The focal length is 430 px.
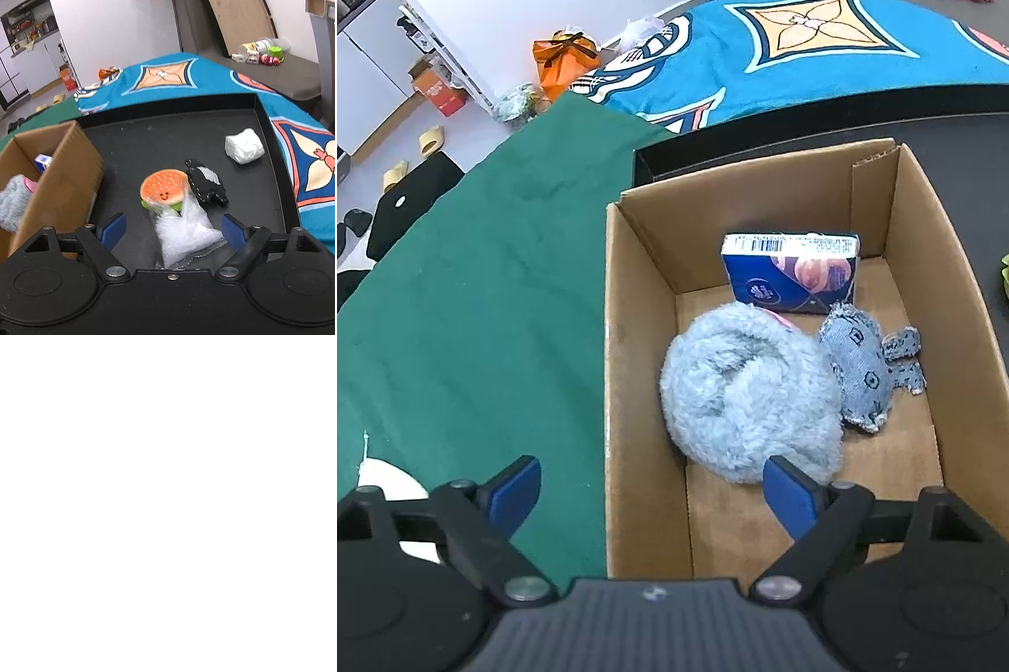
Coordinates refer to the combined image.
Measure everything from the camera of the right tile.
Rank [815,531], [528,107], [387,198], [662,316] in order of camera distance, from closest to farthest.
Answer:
[815,531] → [662,316] → [387,198] → [528,107]

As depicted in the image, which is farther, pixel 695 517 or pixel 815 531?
pixel 695 517

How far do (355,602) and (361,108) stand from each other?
2.734 metres

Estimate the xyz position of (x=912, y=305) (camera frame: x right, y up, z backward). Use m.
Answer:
(0.134, 0.019, -0.214)

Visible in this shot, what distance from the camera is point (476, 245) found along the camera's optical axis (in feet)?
1.332

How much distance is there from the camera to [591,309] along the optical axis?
0.323 metres

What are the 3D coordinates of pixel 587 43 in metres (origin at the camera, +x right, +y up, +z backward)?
(-0.244, 0.886, -1.057)

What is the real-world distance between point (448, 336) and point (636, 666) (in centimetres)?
39.0

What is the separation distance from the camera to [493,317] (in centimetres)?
35.6

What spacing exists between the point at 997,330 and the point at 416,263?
55.2 centimetres

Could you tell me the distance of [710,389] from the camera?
18.5 cm

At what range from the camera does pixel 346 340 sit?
0.433 m

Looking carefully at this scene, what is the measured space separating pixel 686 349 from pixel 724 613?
0.500 feet

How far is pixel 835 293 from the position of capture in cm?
22.1

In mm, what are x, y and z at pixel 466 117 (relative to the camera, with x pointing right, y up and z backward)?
(-874, 959, -1525)

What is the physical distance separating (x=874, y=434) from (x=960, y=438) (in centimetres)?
5.2

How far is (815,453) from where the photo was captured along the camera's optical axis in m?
0.178

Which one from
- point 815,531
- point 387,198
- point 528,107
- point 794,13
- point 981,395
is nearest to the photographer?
point 815,531

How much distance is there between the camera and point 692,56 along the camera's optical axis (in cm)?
41.6

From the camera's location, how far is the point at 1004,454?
0.388ft

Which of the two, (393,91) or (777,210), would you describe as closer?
(777,210)

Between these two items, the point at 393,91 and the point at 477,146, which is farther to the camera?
the point at 393,91

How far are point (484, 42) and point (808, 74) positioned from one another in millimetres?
1222
